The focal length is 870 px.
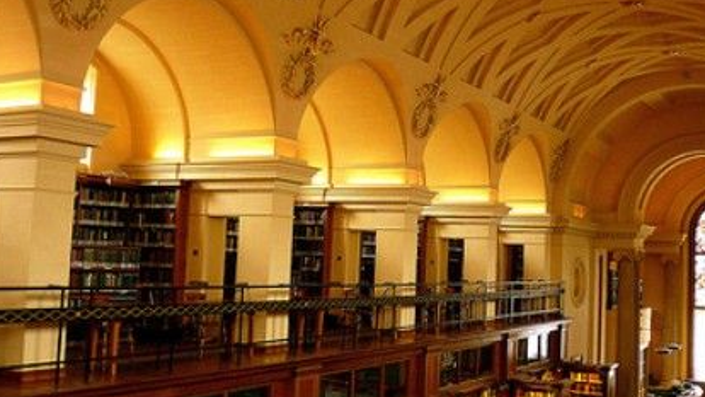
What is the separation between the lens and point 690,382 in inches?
1135

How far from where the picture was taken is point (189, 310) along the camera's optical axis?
34.2ft

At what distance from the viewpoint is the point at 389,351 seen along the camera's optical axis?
14213mm

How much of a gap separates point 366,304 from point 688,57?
43.9 ft

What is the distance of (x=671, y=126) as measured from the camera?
2725cm

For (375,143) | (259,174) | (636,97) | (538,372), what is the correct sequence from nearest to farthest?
1. (259,174)
2. (375,143)
3. (538,372)
4. (636,97)

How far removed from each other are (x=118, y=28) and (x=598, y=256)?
1909cm

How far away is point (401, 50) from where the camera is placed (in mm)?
15517

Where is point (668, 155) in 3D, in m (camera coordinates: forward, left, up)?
(26.97, -9.88, 1.33)

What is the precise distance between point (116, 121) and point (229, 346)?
16.8ft

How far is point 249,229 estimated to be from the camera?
42.8ft

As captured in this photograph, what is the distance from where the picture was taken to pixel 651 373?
1264 inches

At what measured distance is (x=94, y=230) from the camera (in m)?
13.7

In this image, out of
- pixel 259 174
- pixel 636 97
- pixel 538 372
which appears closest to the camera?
pixel 259 174

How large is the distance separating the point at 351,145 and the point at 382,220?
5.15 ft

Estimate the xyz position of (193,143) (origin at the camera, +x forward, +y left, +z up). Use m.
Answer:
(13.68, 2.51, 0.86)

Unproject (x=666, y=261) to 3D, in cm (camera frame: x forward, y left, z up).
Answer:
(3268, -1186, -238)

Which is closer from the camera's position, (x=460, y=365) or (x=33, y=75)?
(x=33, y=75)

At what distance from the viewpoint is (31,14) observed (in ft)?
30.4

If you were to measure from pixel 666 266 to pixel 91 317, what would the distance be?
90.8ft

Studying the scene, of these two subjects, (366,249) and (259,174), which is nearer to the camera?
(259,174)

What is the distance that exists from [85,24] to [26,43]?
69cm
